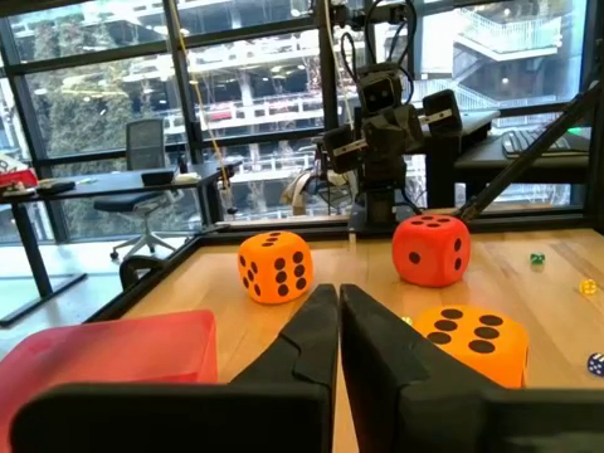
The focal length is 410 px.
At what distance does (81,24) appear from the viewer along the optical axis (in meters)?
2.695

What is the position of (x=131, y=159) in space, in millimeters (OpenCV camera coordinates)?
(-1180, -465, 2785)

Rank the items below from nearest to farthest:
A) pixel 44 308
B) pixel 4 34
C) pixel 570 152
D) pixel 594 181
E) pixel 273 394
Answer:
pixel 273 394
pixel 594 181
pixel 570 152
pixel 44 308
pixel 4 34

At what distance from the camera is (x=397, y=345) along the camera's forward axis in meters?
0.071

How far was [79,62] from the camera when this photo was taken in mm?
2778

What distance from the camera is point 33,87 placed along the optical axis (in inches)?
113.10

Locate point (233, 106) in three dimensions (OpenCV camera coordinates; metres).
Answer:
(-0.458, -0.798, 2.702)

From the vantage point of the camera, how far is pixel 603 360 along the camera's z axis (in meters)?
0.366

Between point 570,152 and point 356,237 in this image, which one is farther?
point 570,152

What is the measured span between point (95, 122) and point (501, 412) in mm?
3332

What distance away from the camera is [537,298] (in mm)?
480

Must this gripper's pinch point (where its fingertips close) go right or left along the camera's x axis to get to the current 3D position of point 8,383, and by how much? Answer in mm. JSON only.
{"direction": "left", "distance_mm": 255}

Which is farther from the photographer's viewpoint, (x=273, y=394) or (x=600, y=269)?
(x=600, y=269)

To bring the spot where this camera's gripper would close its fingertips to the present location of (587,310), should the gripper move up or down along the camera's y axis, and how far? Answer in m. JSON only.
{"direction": "down", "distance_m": 0.072}

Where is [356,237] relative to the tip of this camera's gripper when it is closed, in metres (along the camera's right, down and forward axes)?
(0.087, -0.001, 0.603)

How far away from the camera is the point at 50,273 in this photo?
2.618 meters

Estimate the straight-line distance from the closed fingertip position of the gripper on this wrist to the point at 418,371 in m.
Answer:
0.048

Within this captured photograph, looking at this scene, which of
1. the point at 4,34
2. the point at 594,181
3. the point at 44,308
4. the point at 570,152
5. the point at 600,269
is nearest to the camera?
the point at 600,269

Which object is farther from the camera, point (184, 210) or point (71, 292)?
point (184, 210)

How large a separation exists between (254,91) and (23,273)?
196.9 centimetres

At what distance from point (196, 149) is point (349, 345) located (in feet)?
9.554

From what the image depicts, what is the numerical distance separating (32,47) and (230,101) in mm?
1474

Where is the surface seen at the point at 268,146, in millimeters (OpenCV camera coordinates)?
(-227, -537, 2741)

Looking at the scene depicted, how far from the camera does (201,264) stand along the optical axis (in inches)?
26.15

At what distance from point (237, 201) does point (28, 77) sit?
5.726 feet

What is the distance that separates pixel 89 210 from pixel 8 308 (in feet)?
3.085

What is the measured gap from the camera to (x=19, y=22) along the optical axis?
8.982ft
